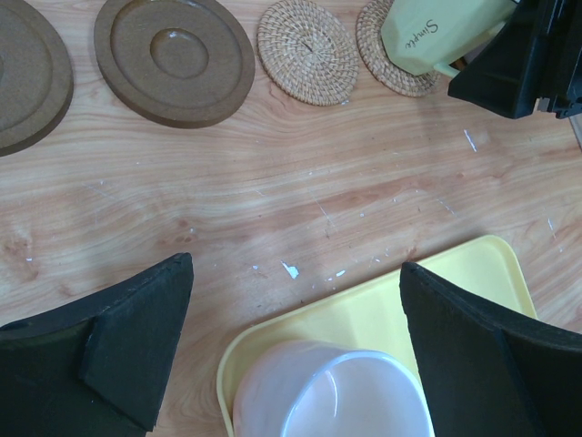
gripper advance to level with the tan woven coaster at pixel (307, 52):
225 millimetres
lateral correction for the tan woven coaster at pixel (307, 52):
5 millimetres right
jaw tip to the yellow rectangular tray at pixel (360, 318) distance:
149 millimetres
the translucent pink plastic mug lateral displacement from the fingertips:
6 millimetres right
